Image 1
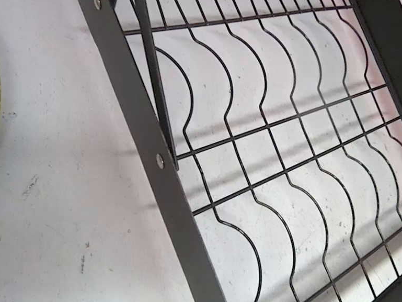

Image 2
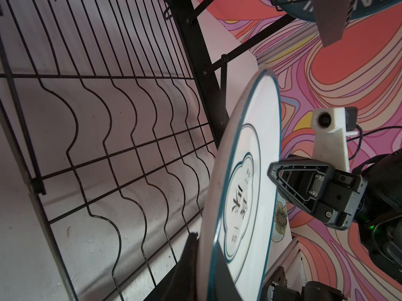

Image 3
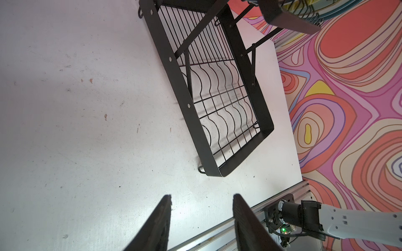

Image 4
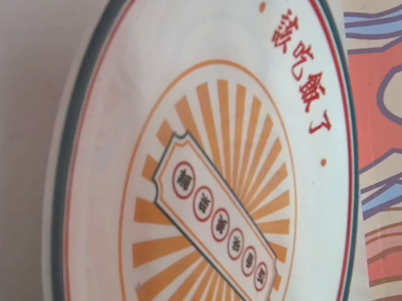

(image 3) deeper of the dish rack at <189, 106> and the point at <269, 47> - the point at <269, 47>
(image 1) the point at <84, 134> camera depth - 253 mm
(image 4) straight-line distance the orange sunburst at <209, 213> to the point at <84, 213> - 58 mm
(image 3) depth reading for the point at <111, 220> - 224 mm
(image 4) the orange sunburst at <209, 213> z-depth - 131 mm
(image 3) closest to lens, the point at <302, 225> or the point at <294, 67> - the point at <302, 225>
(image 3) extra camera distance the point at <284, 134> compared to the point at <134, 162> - 387 mm
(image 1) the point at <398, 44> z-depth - 335 mm
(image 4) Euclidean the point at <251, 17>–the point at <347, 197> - 108 mm
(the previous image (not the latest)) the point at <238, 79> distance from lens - 483 mm
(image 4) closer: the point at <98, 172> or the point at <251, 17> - the point at <98, 172>
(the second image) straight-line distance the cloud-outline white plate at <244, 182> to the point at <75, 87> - 209 mm
